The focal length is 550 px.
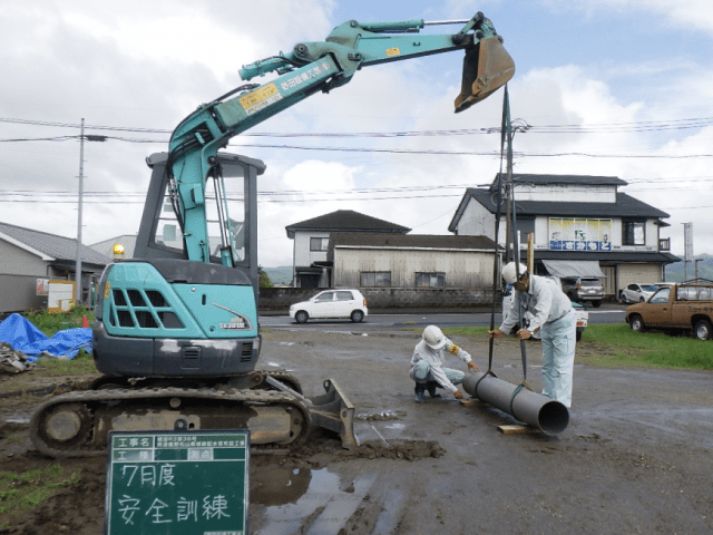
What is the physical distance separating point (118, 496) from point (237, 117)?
4.60 meters

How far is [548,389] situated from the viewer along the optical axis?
6918 millimetres

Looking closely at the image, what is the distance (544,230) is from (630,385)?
107ft

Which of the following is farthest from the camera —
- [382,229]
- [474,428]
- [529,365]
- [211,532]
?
[382,229]

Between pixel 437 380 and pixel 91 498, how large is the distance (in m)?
4.71

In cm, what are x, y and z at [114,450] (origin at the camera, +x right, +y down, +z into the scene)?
(-114, 86, 256)

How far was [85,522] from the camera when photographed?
3.82 m

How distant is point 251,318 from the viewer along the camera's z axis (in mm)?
5645

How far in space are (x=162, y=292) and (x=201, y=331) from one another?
1.73 feet

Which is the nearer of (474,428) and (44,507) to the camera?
(44,507)

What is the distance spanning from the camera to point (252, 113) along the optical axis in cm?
630

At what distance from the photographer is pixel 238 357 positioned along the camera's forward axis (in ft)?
18.0

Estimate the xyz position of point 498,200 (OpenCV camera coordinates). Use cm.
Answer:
(192, -91, 738)

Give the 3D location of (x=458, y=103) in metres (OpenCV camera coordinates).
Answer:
(1.38, -2.23, 7.41)

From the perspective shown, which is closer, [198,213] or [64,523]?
[64,523]

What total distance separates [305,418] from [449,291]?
30.1 metres

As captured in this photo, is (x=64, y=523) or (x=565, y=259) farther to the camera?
(x=565, y=259)

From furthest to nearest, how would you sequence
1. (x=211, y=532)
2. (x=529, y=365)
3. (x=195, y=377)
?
1. (x=529, y=365)
2. (x=195, y=377)
3. (x=211, y=532)

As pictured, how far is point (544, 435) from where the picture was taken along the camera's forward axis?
20.2ft

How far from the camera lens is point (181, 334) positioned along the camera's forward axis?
526 cm

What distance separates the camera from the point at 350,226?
163 feet

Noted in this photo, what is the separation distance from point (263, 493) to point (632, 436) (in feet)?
13.8

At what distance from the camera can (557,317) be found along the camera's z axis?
6914mm
